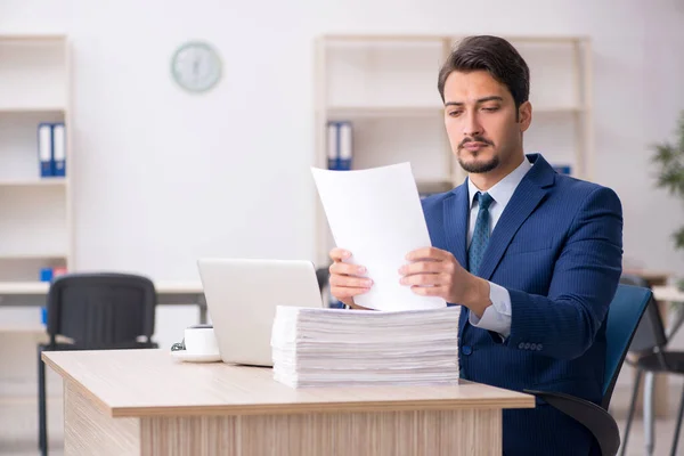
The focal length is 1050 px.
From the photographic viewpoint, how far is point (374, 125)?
687 centimetres

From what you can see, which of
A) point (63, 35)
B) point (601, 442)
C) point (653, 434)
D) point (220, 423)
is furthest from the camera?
point (63, 35)

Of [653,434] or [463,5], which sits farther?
[463,5]

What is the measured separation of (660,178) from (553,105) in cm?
88

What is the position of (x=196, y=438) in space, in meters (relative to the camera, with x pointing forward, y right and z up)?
(1.44, -0.20, -0.29)

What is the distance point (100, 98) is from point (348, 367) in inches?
210

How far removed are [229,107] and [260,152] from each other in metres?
0.34

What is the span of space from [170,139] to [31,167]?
876mm

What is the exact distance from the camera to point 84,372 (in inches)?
72.8

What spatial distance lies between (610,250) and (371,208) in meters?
0.56

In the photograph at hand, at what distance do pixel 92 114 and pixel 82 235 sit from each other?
759mm

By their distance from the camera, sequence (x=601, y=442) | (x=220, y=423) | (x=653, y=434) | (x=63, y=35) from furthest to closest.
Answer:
(x=63, y=35) → (x=653, y=434) → (x=601, y=442) → (x=220, y=423)

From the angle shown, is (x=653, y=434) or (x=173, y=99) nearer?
(x=653, y=434)

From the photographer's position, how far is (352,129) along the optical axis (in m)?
6.87

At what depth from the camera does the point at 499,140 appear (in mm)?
2027

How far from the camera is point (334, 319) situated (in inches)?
60.9

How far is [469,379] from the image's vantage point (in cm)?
200

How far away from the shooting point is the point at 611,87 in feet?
23.2

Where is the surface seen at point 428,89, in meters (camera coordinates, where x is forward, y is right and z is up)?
(6.95, 0.57, 0.91)

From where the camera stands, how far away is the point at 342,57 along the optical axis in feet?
22.5

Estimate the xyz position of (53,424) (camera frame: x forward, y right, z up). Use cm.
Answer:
(561, -154, -105)

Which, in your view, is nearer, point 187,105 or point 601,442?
point 601,442

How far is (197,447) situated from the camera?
1441mm
